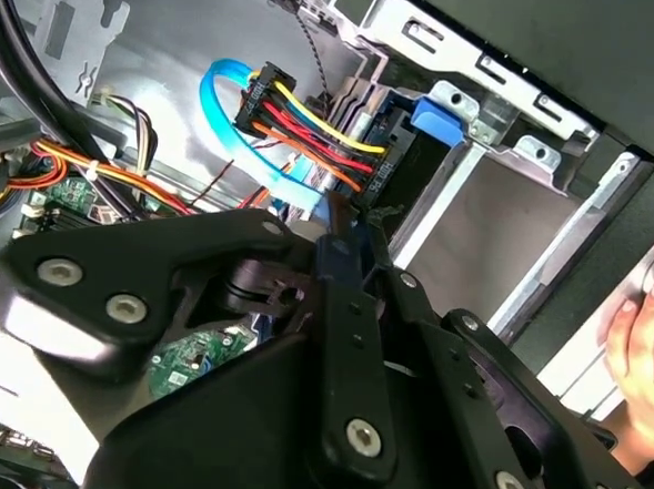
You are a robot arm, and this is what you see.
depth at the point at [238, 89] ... 28.5 cm
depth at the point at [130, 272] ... 7.6 cm
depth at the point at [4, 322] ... 6.6 cm
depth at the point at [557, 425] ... 9.0 cm
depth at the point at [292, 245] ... 11.3 cm
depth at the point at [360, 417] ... 6.7 cm
